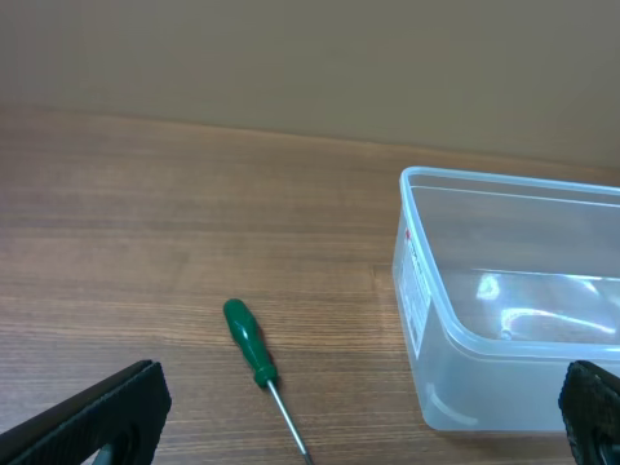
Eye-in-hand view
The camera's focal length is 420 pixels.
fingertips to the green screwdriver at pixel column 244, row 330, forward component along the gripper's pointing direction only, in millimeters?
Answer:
156 mm
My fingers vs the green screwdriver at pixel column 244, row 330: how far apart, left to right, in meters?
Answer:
0.084 m left
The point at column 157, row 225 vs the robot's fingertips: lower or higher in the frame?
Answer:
higher
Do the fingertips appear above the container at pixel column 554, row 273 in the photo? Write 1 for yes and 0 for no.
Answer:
0
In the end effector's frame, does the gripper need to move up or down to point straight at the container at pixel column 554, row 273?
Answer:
down
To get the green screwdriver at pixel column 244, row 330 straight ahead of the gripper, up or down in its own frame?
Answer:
down
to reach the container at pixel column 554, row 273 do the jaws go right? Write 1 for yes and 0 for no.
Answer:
1
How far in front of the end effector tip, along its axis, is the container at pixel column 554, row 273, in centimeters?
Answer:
27.5 cm
